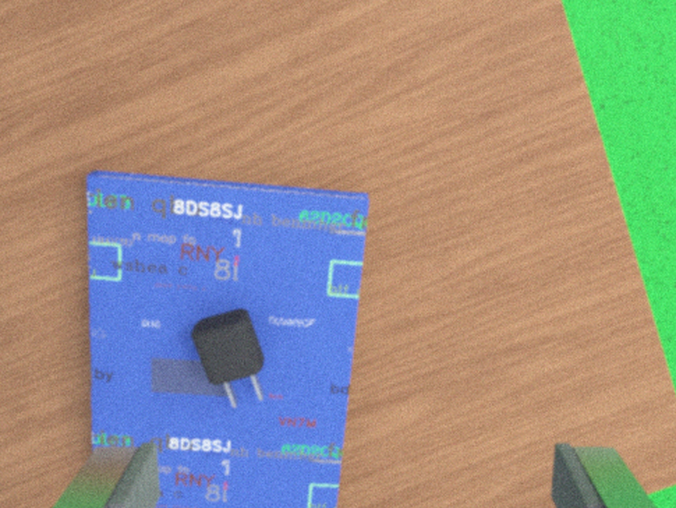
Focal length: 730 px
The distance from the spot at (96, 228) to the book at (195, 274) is 4.7 cm.
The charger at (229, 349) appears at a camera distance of 32.3 cm.
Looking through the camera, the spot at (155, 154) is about 32.2 cm away.
